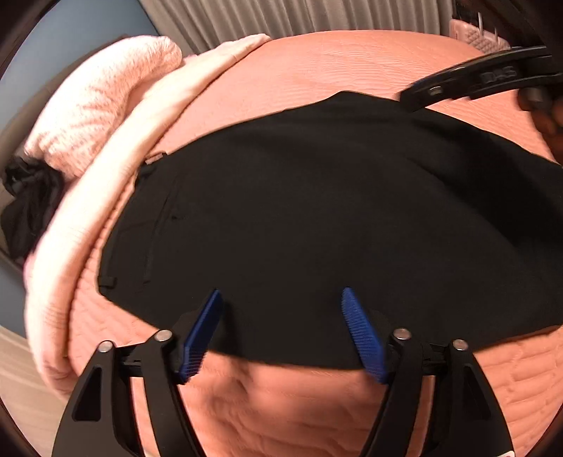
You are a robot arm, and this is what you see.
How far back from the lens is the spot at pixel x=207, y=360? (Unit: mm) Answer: 130 mm
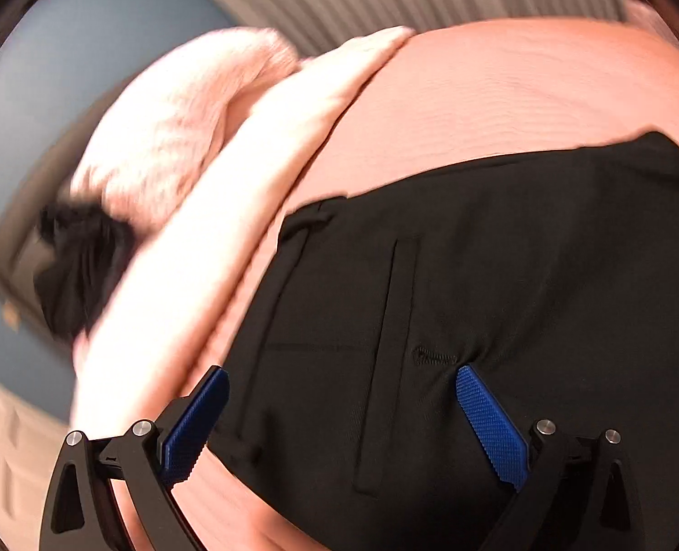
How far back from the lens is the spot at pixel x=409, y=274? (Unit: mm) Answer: 151 mm
